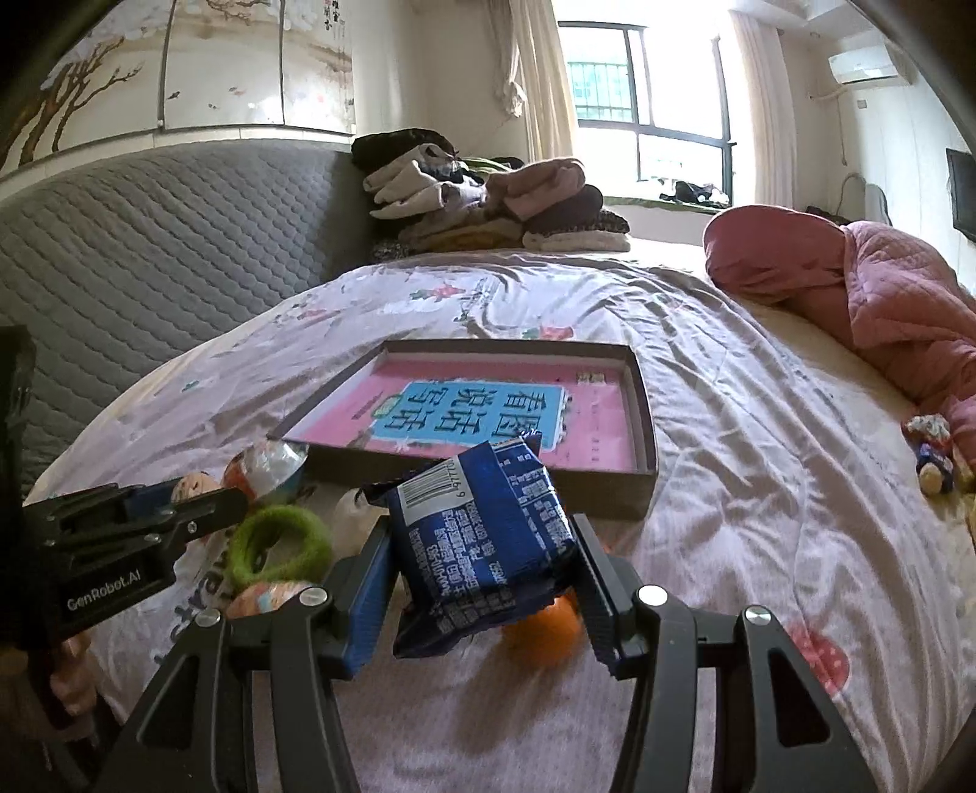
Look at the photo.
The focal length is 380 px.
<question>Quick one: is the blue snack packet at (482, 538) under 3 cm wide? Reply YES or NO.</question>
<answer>NO</answer>
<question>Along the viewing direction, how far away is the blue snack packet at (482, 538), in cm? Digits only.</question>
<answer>9.5</answer>
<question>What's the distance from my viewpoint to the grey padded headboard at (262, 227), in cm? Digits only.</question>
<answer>82.0</answer>
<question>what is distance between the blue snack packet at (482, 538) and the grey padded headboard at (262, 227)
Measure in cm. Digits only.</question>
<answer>113.3</answer>
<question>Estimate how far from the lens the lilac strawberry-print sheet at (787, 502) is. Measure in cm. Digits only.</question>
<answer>19.9</answer>
